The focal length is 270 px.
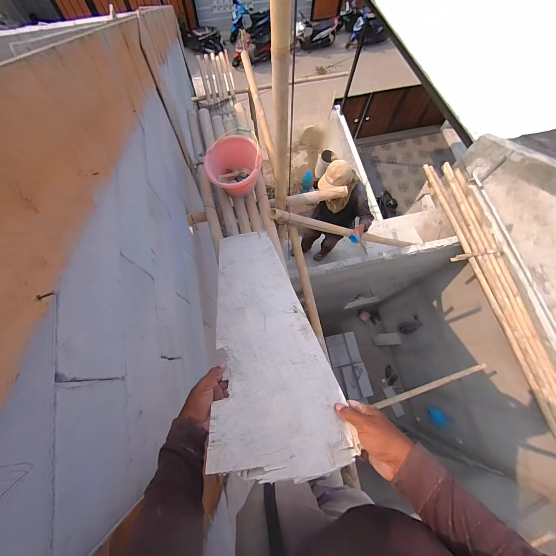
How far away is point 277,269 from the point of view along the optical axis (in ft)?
3.208

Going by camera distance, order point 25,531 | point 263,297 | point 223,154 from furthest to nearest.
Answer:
point 223,154, point 263,297, point 25,531

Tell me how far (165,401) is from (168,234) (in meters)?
0.615

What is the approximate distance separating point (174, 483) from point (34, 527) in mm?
157

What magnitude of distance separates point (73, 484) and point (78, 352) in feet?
0.595

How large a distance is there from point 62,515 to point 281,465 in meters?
0.287

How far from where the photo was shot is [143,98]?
40.65 inches

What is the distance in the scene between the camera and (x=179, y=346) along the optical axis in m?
0.949

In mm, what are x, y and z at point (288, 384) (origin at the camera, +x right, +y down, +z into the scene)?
(21, 211, 539)

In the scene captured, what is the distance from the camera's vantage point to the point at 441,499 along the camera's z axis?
33.3 cm

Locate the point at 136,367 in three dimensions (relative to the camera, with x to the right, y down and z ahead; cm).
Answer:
(-32.1, 20.3, 61.7)

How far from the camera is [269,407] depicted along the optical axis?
49.6 centimetres

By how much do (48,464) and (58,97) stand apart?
580mm

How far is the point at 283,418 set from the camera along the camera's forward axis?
0.472m

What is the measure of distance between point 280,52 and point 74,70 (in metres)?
0.538

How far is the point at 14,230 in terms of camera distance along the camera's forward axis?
0.342 m

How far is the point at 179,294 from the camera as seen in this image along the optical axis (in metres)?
1.048

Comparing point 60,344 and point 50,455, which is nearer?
point 50,455

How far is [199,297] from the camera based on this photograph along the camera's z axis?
137.9 cm

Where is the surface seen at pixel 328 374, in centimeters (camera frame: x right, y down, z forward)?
(9.9, 19.1, 53.9)

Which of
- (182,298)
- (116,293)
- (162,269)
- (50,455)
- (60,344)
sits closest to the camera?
(50,455)

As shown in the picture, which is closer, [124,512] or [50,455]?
[50,455]

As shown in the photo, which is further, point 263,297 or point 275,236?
point 275,236
